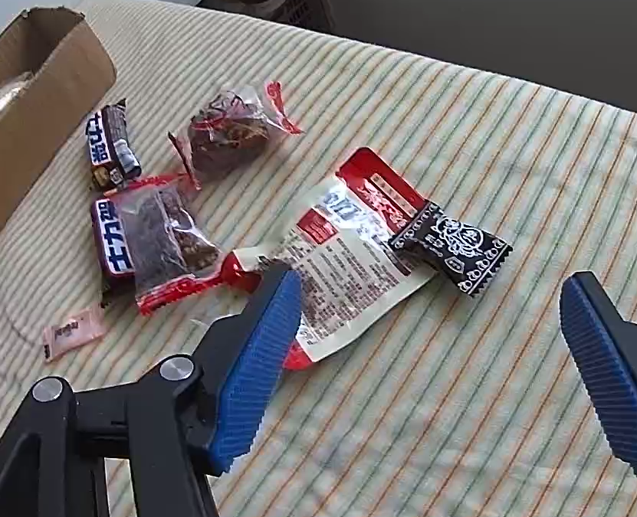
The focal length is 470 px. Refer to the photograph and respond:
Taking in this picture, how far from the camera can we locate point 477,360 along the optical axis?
0.617ft

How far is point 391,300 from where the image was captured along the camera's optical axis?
0.679ft

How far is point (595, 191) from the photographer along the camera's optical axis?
7.74 inches

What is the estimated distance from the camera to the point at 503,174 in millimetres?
217

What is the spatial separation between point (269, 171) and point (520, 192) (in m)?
0.137

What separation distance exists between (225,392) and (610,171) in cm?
20.7

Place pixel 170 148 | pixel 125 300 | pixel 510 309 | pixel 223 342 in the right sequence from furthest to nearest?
pixel 170 148 > pixel 125 300 > pixel 510 309 > pixel 223 342

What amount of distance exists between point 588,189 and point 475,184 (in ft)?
0.185

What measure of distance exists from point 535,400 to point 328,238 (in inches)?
4.58

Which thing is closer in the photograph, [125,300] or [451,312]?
[451,312]

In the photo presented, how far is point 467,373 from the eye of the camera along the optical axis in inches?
7.37

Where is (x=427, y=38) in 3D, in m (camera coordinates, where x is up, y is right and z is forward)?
(0.411, 0.197, 0.799)

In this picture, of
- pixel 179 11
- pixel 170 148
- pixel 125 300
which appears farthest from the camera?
pixel 179 11

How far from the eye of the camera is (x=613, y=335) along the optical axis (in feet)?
0.260

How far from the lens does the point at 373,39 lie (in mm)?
892

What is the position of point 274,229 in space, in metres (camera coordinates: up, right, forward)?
(0.015, -0.023, 0.245)

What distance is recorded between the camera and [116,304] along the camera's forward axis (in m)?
0.259

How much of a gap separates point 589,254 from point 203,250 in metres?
0.187

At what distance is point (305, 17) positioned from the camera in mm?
854

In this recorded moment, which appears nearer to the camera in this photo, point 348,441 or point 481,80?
point 348,441

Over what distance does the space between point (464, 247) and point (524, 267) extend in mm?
30

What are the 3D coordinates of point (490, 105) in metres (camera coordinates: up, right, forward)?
(0.083, 0.093, 0.235)

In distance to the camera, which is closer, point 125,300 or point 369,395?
point 369,395
